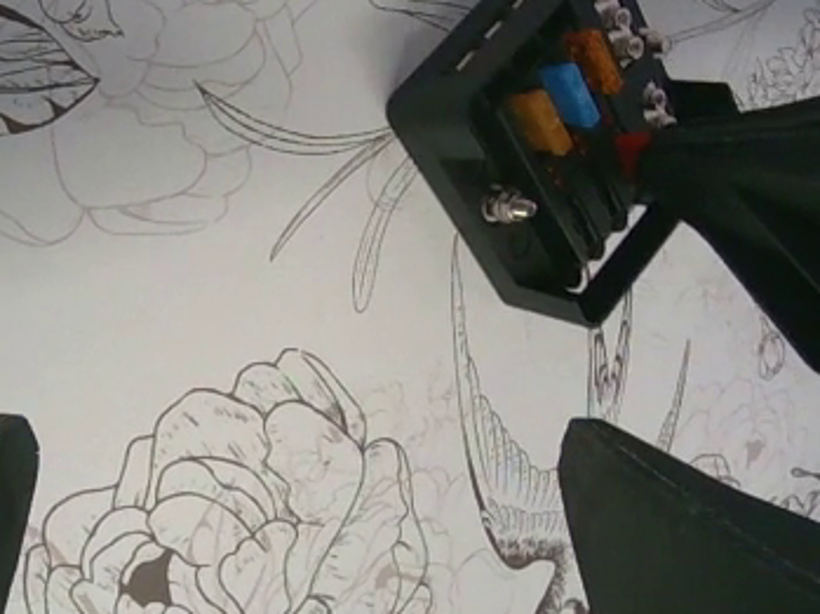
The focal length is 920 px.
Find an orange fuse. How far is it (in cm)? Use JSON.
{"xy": [590, 50], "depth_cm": 24.6}
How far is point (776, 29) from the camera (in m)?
0.34
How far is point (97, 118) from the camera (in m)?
0.21
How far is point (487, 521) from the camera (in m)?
0.31
